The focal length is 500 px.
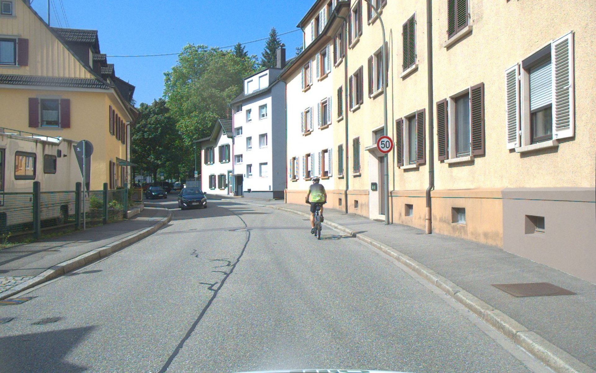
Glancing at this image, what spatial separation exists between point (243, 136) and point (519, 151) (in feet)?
153

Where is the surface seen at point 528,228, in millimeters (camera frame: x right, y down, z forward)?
(4121, 779, 9147)

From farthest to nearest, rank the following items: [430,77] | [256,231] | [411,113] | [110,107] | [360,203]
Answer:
[110,107] → [360,203] → [256,231] → [411,113] → [430,77]

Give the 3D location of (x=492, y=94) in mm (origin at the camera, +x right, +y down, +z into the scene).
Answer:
(4020, -1799, 10620)

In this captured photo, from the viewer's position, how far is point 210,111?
71.9 m

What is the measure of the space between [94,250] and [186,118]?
66.5 meters

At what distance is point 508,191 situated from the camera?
391 inches

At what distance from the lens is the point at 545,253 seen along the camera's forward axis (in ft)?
27.8

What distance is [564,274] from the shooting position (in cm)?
763

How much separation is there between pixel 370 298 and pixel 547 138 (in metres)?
4.49

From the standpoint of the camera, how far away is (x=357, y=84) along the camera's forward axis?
23323 mm

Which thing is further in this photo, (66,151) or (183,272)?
(66,151)

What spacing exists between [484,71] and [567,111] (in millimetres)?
3593

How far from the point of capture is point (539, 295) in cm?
632

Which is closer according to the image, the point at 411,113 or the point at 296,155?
the point at 411,113

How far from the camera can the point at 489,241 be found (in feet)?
35.5

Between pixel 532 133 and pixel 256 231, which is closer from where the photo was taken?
pixel 532 133

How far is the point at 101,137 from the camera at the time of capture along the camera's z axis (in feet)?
79.3

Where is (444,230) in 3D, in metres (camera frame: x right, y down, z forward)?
(3.69, 1.17, 13.06)

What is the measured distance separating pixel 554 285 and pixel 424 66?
8.92 metres

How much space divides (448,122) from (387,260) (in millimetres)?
4466

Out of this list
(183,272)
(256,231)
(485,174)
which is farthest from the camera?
(256,231)

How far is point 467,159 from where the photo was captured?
11719 mm
